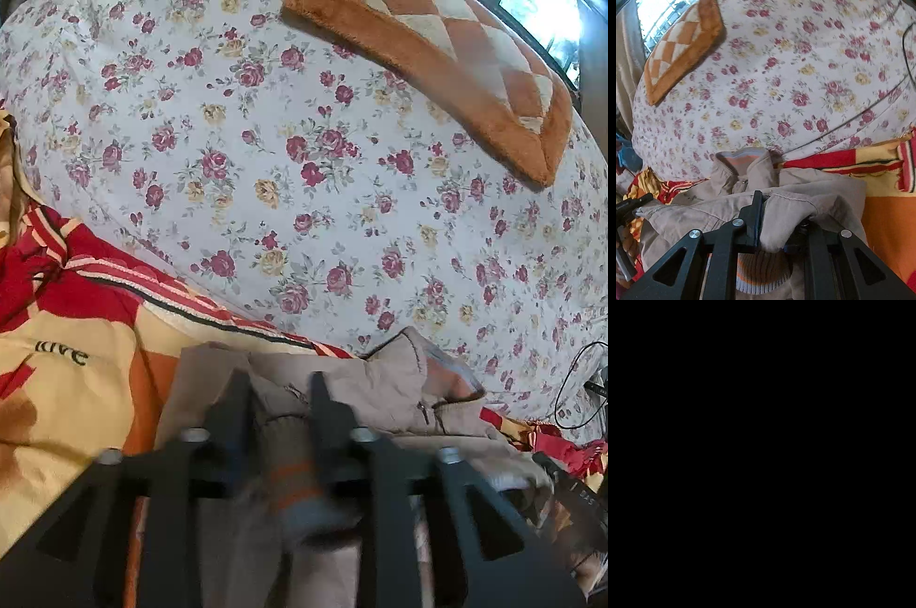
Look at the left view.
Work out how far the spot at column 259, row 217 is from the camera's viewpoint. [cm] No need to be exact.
25 centimeters.
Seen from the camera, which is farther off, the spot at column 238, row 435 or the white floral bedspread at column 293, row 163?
The white floral bedspread at column 293, row 163.
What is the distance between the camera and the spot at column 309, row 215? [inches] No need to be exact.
10 inches.
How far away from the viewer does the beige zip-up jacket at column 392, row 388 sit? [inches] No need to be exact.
10 inches.
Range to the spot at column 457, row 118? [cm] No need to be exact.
24 centimeters.
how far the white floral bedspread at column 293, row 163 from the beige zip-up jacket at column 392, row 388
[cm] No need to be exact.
23 centimeters.
